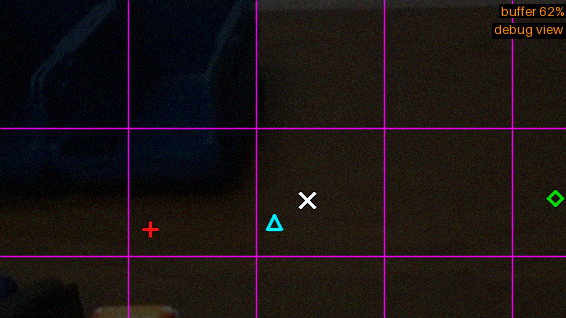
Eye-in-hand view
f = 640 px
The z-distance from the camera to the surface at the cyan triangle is 37.4 cm.
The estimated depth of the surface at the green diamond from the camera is 36.0 cm.
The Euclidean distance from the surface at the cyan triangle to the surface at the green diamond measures 16.5 cm.
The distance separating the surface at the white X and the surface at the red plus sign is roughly 9.0 cm.
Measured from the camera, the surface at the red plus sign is 38.2 cm away.
